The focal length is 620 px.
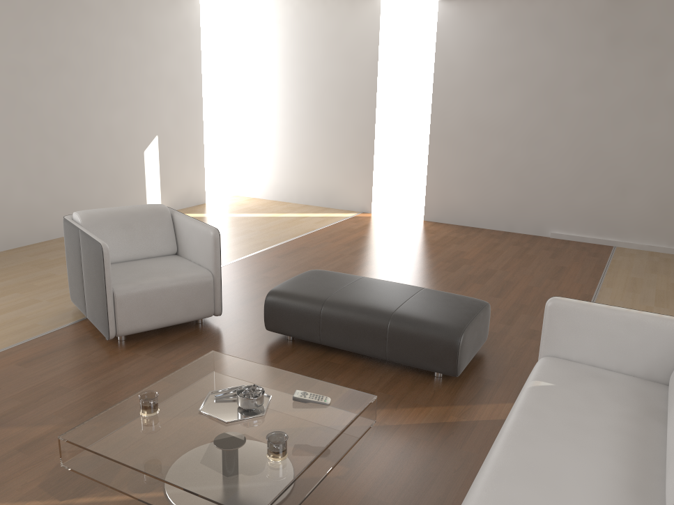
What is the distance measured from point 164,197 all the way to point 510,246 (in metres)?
4.09

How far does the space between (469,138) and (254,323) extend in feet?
13.0

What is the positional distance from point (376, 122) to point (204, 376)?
5374mm

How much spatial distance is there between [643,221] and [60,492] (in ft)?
19.6

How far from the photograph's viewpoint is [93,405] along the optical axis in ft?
10.2

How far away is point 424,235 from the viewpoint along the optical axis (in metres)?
6.83

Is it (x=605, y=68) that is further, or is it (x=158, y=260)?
(x=605, y=68)

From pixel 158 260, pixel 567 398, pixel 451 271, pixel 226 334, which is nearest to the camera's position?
pixel 567 398

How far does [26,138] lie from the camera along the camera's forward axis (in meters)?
5.79

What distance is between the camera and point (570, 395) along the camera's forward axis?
2550mm

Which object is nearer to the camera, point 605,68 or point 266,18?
point 605,68

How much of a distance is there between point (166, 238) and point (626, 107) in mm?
4737

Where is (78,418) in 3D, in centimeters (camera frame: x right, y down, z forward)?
(-125, 80, 298)

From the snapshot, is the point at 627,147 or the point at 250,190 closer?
the point at 627,147

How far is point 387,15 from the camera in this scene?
7425 millimetres

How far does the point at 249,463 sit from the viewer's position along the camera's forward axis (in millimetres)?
2174

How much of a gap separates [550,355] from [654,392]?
47cm

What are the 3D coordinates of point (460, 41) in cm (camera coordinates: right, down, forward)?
(137, -235, 688)

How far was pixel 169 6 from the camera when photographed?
7.13 metres

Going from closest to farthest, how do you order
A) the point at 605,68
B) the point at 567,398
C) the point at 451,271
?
the point at 567,398 < the point at 451,271 < the point at 605,68

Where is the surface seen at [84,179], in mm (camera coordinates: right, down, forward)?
(-2622, -760, 6437)

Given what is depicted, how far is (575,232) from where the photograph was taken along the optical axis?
6.76m

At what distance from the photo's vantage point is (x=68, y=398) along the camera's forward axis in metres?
3.17
